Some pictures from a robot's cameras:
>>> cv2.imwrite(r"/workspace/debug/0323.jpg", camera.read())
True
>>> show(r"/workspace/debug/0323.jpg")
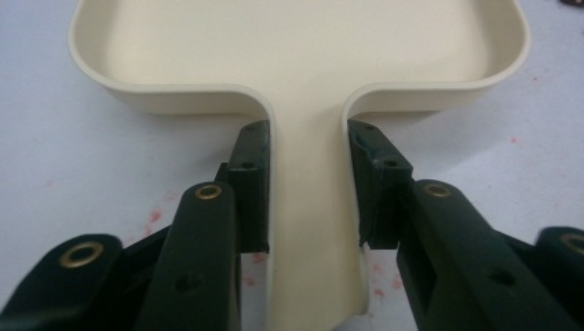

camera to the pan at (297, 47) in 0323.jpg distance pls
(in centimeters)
12.7 centimetres

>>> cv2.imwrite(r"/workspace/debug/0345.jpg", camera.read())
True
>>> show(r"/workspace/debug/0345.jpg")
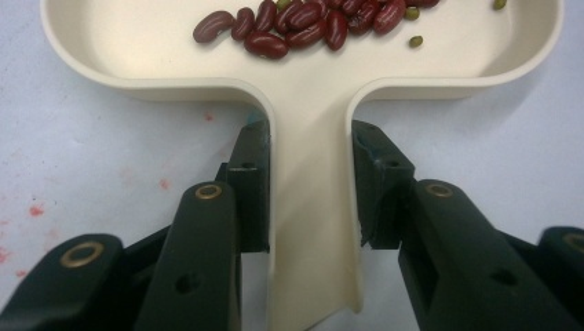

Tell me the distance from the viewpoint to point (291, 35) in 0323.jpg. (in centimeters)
13.0 centimetres

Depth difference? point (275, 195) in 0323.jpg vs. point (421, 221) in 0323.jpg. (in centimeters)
3.9 centimetres

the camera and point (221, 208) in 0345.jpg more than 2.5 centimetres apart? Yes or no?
yes

